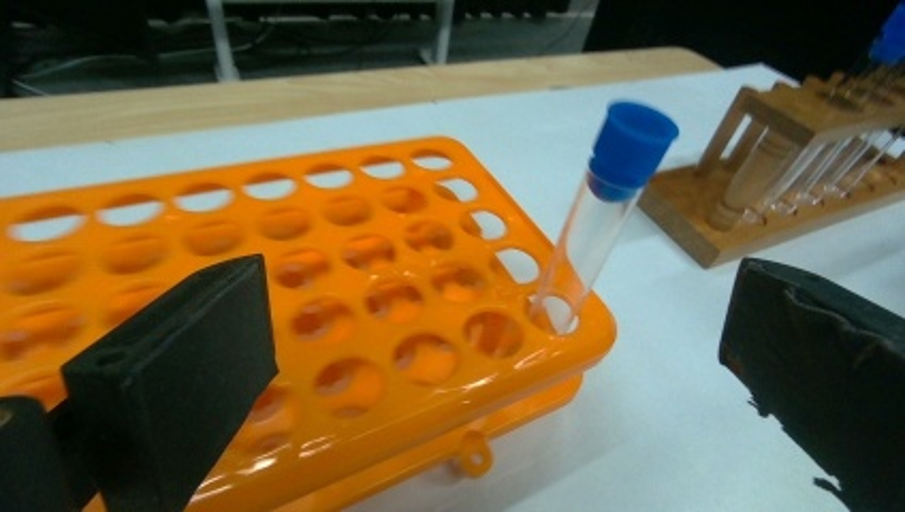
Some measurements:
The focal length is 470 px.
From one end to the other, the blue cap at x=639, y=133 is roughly 0.02m.
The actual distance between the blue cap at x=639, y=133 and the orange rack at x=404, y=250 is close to 0.09m.
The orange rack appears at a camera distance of 0.16m.
